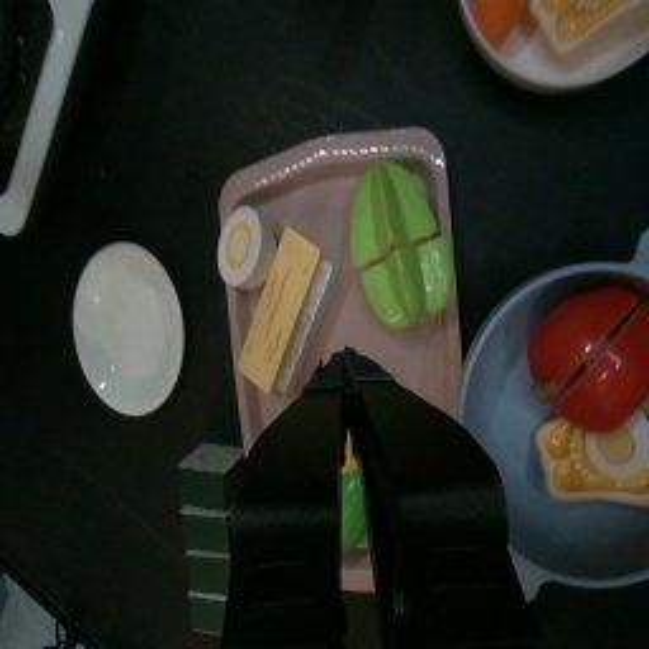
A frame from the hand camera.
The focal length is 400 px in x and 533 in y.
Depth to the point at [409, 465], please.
roughly 78 millimetres
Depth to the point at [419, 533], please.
roughly 71 millimetres
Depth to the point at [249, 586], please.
roughly 70 millimetres
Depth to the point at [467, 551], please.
roughly 71 millimetres
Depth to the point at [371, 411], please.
roughly 99 millimetres
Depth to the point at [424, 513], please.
roughly 71 millimetres
